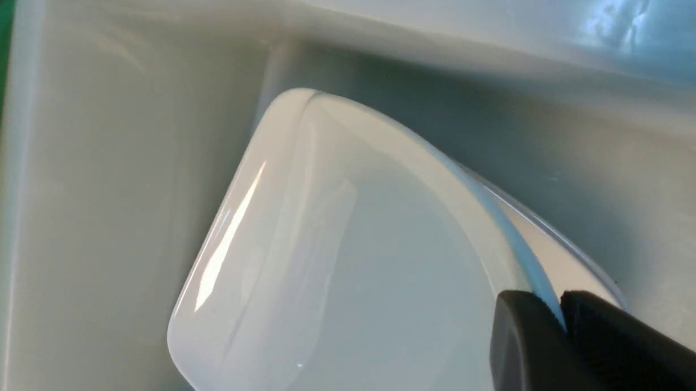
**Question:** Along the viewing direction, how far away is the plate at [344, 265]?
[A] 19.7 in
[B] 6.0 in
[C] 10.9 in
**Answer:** [C]

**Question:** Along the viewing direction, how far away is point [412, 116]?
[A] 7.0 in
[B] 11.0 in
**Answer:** [B]

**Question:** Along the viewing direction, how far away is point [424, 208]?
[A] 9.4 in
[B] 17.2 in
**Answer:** [A]

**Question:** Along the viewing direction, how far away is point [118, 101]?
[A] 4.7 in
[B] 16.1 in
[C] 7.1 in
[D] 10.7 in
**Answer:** [D]

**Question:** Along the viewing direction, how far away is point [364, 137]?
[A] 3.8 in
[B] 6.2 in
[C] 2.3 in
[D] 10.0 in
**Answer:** [D]

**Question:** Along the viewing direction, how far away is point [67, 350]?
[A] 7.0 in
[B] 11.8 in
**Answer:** [B]

